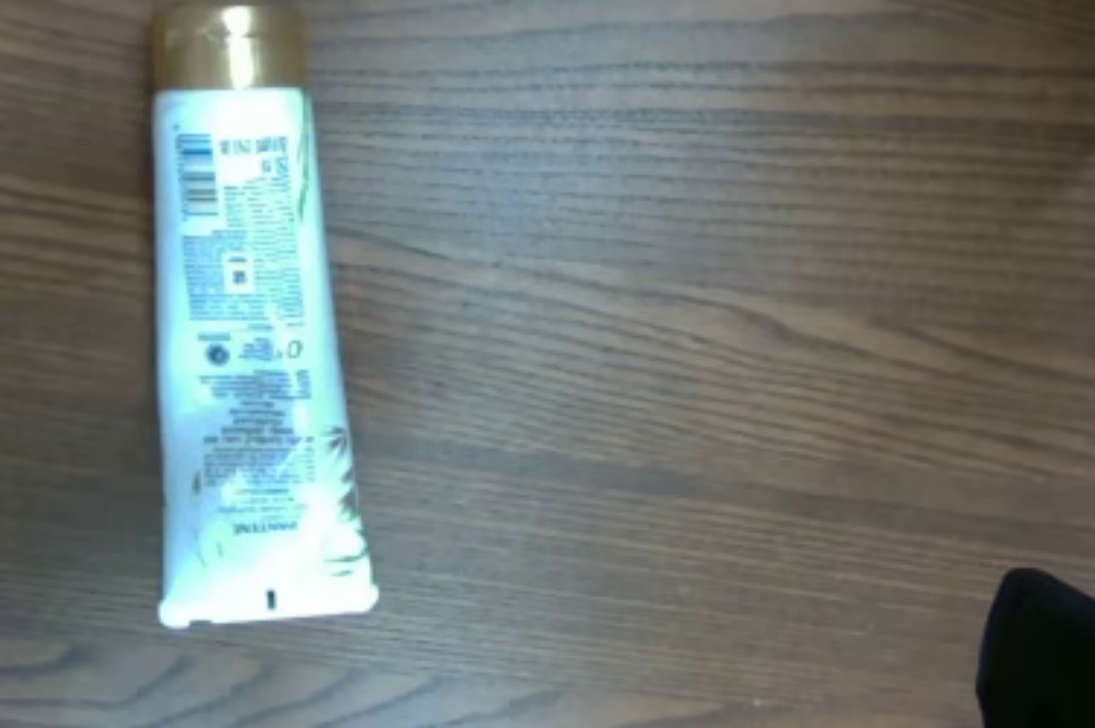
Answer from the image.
Q: Which way should the barcode be pushed to move it toward the middle of the photo, left or right?
A: right
Q: Suppose the robot wants the barcode to leave its view as fast as possible. Should it rotate the camera right or left?
A: right
